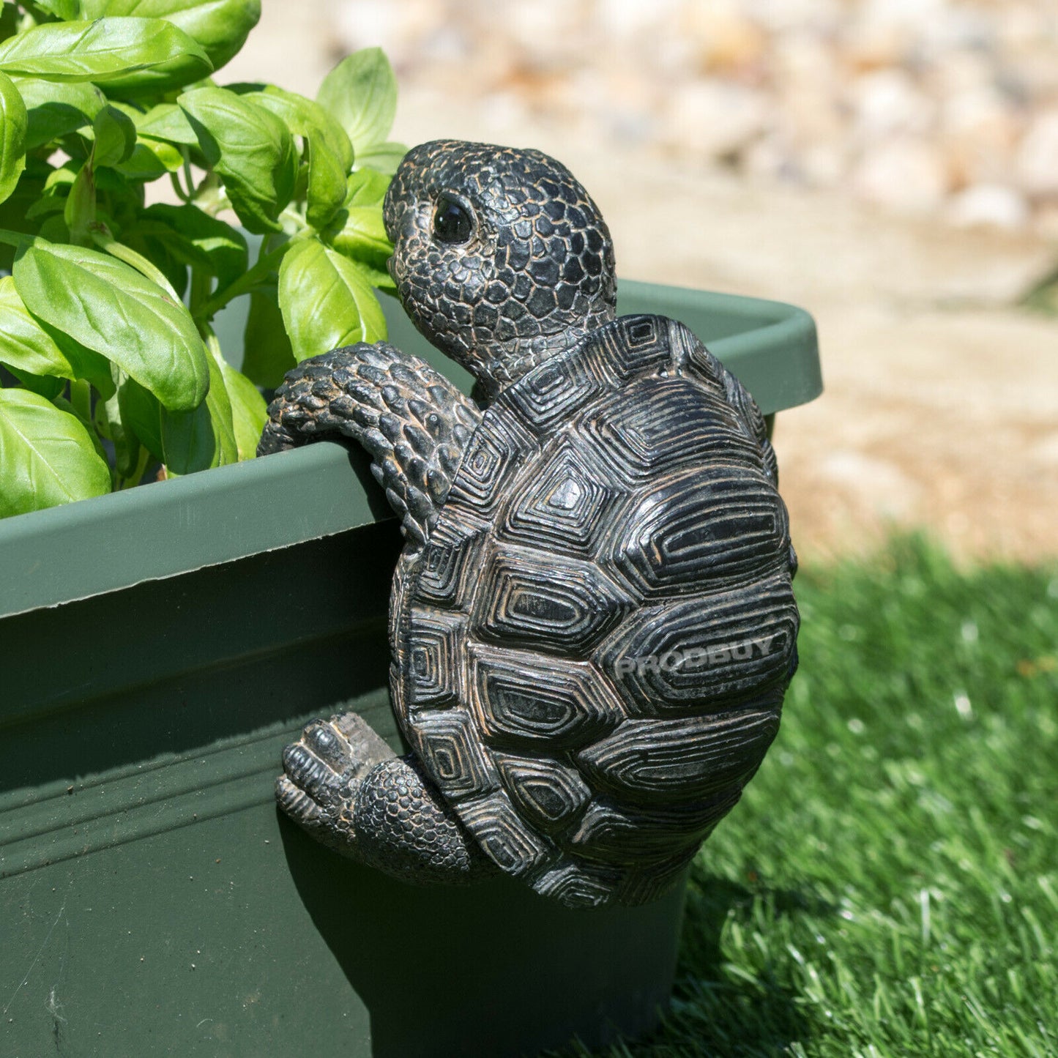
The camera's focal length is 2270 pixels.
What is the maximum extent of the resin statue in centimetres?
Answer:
19.3 cm
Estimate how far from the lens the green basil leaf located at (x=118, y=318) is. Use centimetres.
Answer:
57.4 cm
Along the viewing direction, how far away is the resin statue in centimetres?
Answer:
56.8 cm
